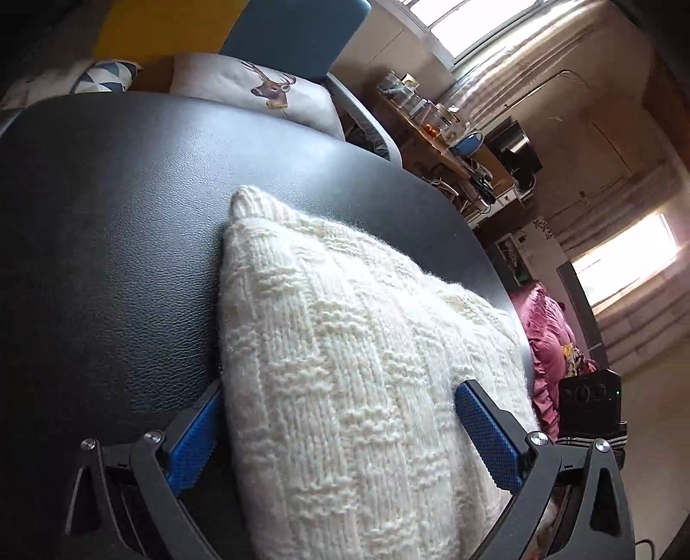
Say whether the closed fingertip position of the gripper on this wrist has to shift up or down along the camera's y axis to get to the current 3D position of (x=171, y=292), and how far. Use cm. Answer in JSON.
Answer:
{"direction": "up", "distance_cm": 4.0}

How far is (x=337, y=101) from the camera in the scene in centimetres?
66.5

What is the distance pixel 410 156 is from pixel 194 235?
1.057 metres

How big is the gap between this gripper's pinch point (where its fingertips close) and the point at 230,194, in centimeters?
16.2

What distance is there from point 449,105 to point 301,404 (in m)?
1.700

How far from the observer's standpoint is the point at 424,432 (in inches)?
3.85

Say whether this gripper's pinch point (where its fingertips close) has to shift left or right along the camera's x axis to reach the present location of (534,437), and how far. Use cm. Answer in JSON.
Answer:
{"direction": "right", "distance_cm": 6.6}

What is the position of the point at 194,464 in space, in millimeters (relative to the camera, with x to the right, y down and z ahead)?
(-53, 58, 70)

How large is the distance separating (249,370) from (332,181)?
0.263m

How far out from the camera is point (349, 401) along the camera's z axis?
0.291 ft

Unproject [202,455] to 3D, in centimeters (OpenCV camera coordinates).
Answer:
(-5.3, 5.8, 7.7)

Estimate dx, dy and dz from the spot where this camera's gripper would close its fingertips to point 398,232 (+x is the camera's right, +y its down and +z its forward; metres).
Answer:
(0.070, -0.123, 0.202)

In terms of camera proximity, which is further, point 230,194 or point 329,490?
point 230,194

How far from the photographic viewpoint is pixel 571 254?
2013mm

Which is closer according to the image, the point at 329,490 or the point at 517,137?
the point at 329,490

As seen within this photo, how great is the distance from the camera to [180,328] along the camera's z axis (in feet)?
0.407

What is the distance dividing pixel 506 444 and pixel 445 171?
4.950 feet

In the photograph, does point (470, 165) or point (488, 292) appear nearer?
point (488, 292)

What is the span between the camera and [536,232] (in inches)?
87.21

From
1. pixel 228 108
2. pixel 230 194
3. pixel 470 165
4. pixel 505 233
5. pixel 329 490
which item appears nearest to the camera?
pixel 329 490

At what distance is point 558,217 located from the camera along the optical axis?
2.041 meters

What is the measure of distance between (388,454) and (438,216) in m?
0.485

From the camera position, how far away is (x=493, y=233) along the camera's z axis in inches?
96.26

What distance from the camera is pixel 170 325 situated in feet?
0.395

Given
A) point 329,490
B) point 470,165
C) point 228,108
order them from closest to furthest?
point 329,490 → point 228,108 → point 470,165

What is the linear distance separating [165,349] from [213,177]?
0.481 ft

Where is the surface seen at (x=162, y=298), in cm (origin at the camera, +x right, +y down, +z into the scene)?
(-10.2, -0.1, 12.3)
